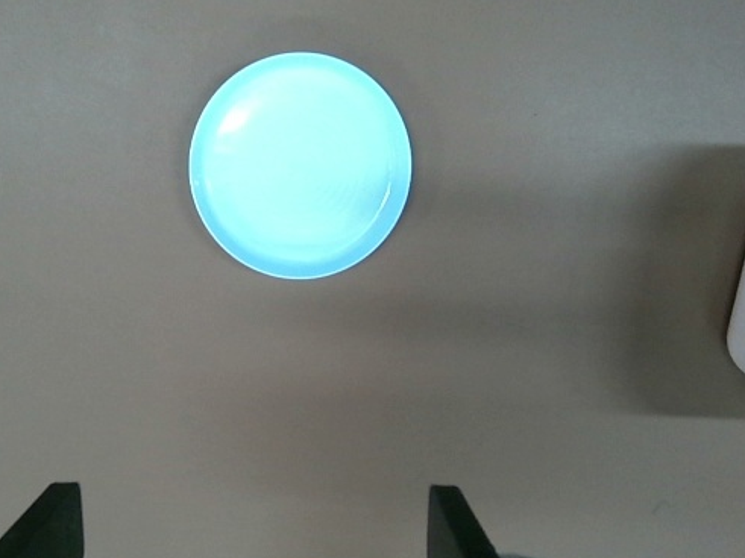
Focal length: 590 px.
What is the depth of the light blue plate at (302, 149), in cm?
48.5
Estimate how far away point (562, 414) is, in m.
0.569
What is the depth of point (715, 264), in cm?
53.3
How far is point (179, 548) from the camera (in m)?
0.601
